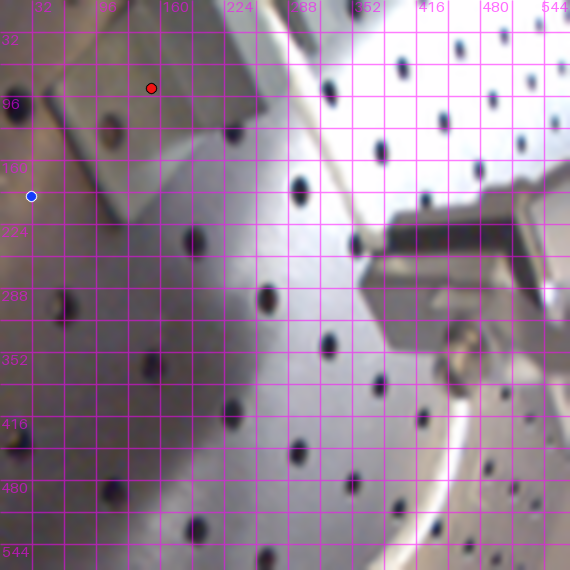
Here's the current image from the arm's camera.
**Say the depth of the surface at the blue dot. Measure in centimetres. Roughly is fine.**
12 centimetres.

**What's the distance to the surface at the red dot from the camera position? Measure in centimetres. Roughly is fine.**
13 centimetres.

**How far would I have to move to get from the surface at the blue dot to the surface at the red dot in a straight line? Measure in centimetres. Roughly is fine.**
3 centimetres.

